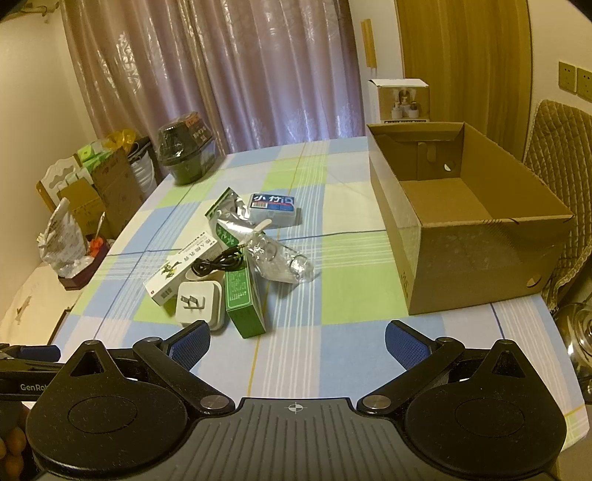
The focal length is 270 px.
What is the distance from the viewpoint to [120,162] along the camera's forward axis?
3.991 ft

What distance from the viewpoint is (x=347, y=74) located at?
1274mm

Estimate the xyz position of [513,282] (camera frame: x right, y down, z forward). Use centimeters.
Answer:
(26.2, 3.1, 25.5)

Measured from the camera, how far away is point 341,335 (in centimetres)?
30.4

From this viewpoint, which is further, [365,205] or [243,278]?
[365,205]

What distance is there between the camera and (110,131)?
4.983 ft

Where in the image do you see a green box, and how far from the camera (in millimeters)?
[244, 303], 291 millimeters

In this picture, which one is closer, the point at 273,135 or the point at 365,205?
the point at 365,205

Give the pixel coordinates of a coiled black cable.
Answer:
(218, 263)

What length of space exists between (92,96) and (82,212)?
1.033 m

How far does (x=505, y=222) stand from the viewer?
20.5 cm

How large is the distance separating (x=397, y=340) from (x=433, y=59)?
82.2 cm

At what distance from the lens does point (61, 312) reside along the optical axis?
0.826 m

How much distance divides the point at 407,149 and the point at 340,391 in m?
0.446

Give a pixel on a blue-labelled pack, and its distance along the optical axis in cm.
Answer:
(273, 209), 46.0 cm

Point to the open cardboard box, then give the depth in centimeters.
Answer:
(470,229), 21.7 centimeters

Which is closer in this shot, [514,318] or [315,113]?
[514,318]

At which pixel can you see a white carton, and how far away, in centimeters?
(403, 100), 53.7 centimeters

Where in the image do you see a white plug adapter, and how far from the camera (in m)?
(199,302), 0.323 m

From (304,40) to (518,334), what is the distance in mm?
1570

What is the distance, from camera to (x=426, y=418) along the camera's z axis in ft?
0.158

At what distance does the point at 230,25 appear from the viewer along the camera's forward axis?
3.583ft

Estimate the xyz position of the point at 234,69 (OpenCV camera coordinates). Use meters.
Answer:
(-0.337, -1.050, 1.281)
